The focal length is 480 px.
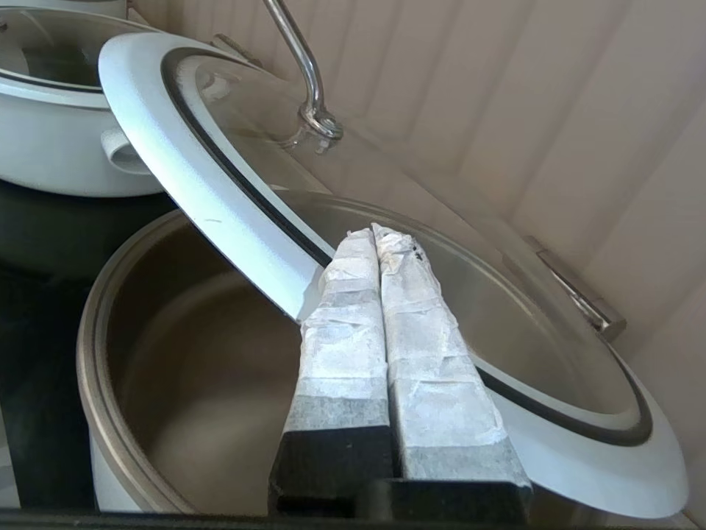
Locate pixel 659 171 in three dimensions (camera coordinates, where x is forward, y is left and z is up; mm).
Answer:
(353, -226, 69)

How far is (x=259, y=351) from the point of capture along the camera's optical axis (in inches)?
15.46

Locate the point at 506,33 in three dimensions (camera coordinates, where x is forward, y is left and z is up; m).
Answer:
(0.430, -0.138, 0.209)

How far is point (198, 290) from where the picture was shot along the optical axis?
374mm

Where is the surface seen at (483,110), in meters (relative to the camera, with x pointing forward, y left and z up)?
(0.458, -0.125, 0.149)

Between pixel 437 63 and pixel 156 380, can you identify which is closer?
pixel 156 380

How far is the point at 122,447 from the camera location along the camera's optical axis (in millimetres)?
194

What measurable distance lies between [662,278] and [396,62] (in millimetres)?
350

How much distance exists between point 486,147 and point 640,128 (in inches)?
5.27

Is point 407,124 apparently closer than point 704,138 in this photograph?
No

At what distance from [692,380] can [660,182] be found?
5.84 inches

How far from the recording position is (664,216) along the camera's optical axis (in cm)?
35.4

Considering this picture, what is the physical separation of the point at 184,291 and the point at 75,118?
23.7cm

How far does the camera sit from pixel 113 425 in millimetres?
200

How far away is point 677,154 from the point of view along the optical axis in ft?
1.126

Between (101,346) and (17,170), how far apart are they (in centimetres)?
36.6

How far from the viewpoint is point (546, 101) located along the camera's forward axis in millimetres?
412

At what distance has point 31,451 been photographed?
0.281m

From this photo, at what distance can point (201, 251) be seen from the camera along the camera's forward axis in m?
0.362

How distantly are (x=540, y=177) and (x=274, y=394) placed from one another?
0.971 feet

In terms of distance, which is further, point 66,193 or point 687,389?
point 66,193
